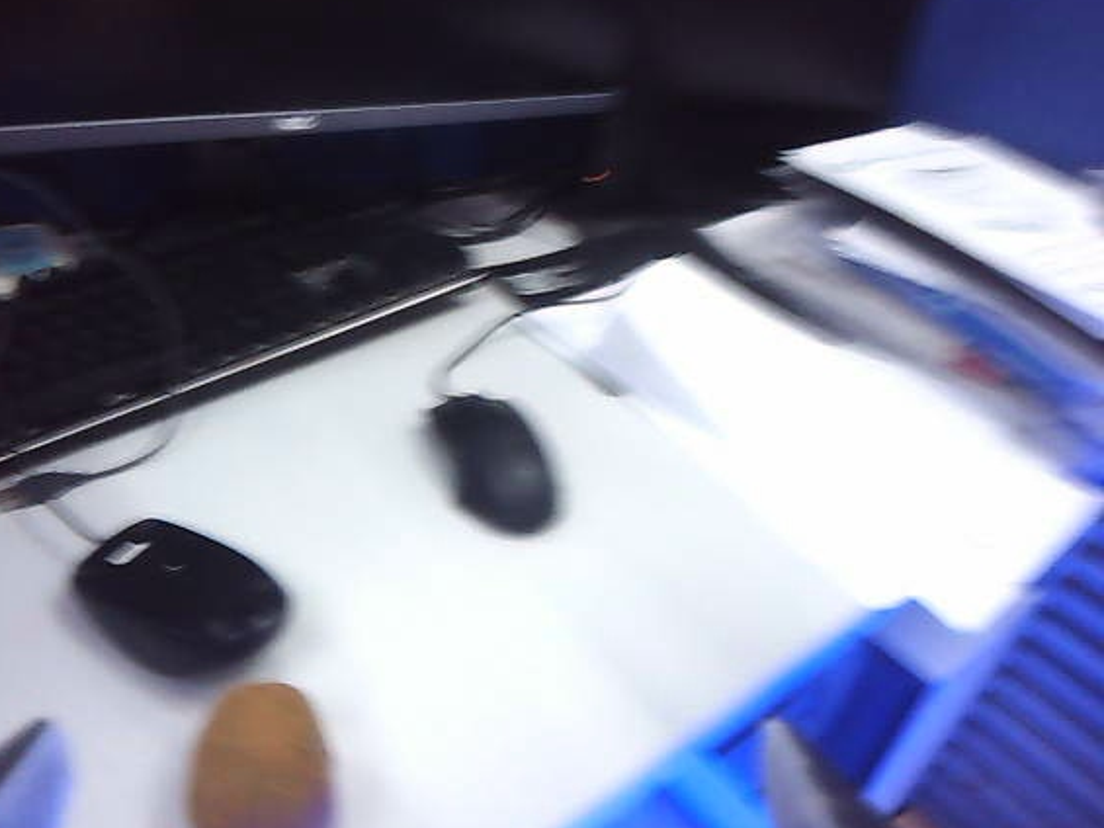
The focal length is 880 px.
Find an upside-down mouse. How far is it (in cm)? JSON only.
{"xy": [180, 596], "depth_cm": 38.3}
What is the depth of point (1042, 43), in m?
0.841
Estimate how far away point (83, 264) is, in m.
0.590
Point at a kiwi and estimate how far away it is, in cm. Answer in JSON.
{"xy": [260, 789], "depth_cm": 30.2}
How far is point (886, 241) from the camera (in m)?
0.711
